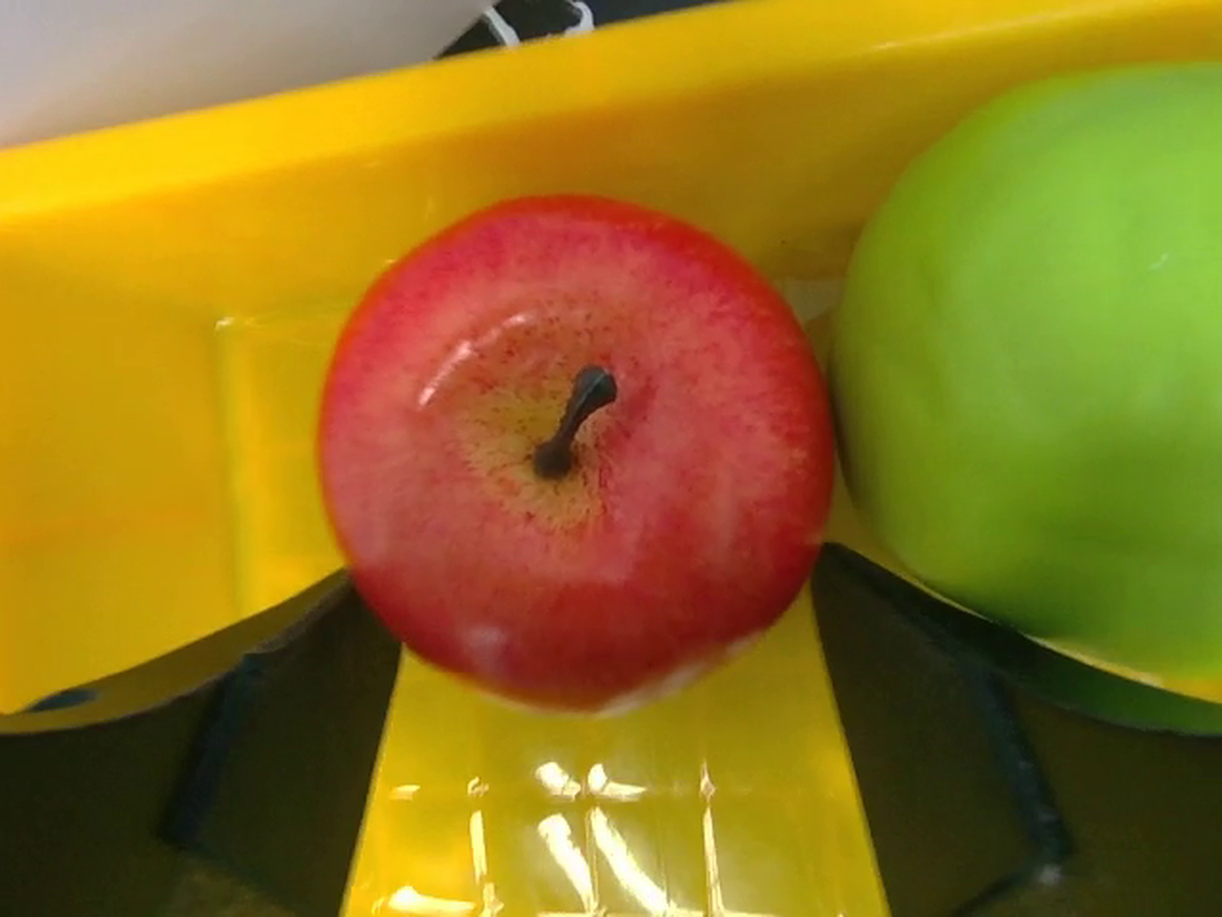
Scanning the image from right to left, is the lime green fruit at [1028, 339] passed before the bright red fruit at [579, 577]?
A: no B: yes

B

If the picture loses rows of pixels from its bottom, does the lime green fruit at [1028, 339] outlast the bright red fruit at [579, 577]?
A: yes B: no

A

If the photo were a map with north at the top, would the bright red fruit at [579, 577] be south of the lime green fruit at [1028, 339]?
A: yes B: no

A

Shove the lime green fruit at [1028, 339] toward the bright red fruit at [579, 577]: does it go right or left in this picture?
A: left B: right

A

